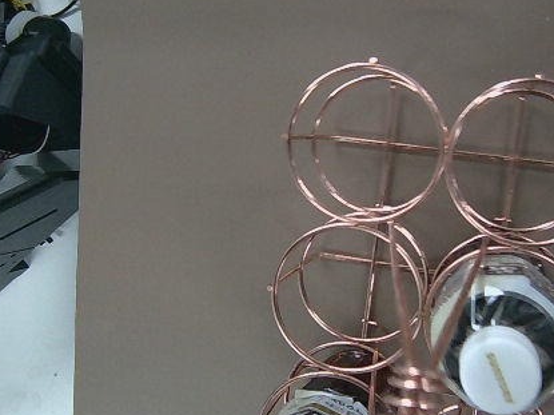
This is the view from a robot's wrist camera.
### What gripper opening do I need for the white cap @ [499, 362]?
1.3in, roughly.

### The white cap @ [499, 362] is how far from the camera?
10.4in.

